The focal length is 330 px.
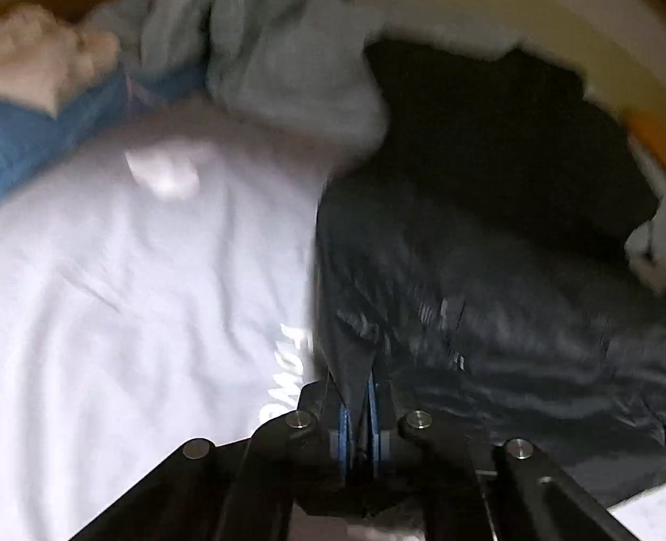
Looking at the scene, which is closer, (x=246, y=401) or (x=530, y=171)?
(x=246, y=401)

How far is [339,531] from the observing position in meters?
0.12

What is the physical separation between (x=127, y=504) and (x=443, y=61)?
1.659 feet

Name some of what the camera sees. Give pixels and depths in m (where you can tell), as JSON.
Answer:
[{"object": "white bed sheet", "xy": [86, 341], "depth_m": 0.143}, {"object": "dark puffer coat", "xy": [514, 298]}, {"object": "blue pillow", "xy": [6, 148]}]

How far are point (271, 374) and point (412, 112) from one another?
1.244 ft

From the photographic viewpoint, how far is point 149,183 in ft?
0.90

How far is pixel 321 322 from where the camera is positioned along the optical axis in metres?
0.19

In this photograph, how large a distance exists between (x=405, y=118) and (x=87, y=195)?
0.39 metres

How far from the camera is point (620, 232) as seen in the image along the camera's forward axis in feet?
1.25

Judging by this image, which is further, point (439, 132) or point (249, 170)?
point (439, 132)

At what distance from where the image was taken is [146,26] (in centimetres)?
35.8

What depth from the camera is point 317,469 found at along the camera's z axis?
0.07 meters

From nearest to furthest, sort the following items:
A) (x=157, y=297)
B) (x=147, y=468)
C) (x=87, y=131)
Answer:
1. (x=147, y=468)
2. (x=157, y=297)
3. (x=87, y=131)

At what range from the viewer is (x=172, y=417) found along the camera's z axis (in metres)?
0.13

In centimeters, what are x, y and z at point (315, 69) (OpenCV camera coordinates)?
(-3.4, -33.5, 47.6)

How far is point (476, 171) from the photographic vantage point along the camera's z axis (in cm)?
39.0

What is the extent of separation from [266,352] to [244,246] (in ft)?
0.30

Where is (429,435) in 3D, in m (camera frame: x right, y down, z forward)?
(0.024, 0.041, 0.072)
